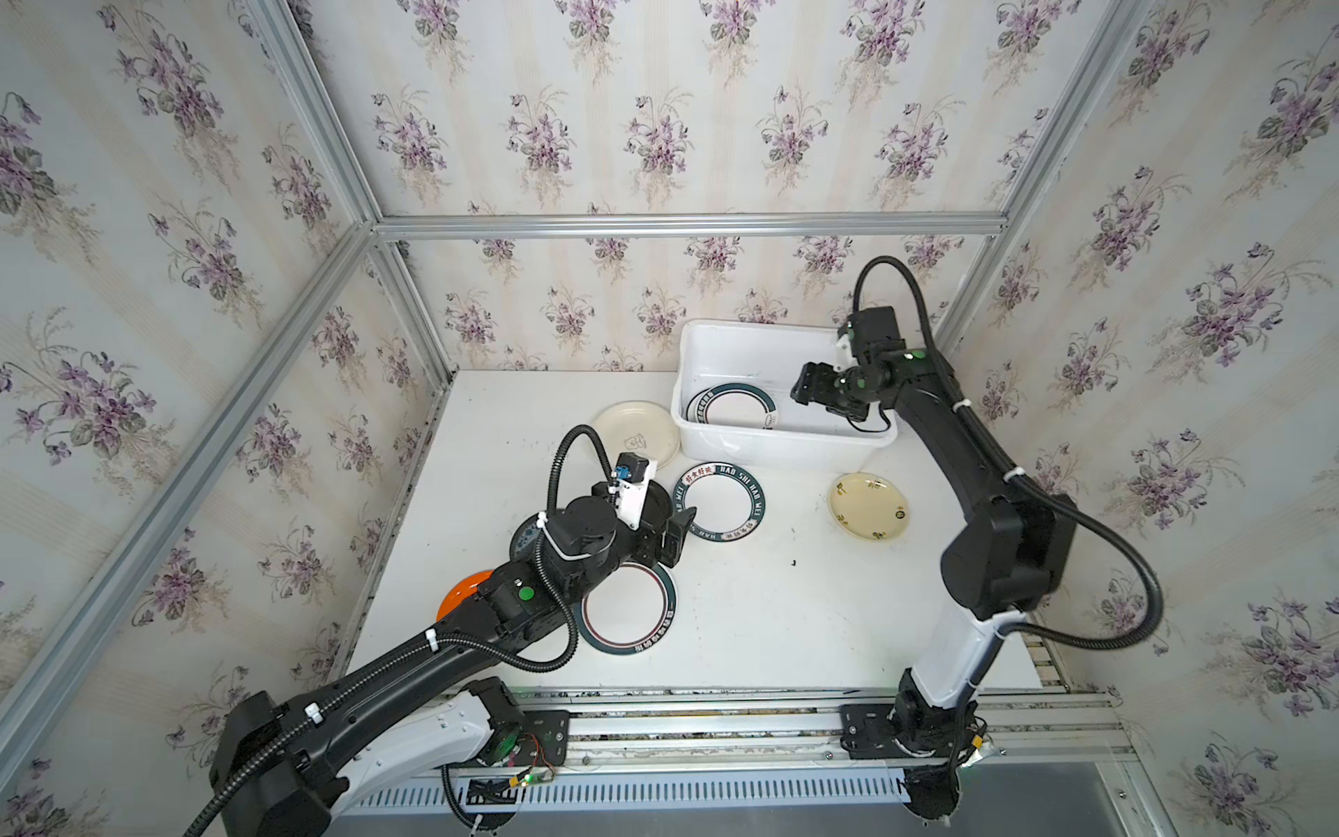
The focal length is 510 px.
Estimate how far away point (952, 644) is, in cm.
58.1
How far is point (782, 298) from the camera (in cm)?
116.6
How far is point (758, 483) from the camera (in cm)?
102.0
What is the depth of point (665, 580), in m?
0.893
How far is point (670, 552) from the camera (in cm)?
64.9
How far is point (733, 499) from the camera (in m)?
1.009
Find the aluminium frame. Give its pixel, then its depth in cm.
(999, 224), 98.8 cm
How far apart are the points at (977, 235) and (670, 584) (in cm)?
92.2
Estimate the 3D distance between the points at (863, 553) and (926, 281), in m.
0.613
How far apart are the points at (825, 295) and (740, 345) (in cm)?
22.3
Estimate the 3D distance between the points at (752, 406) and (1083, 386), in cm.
58.8
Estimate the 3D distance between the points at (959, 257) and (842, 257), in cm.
24.0
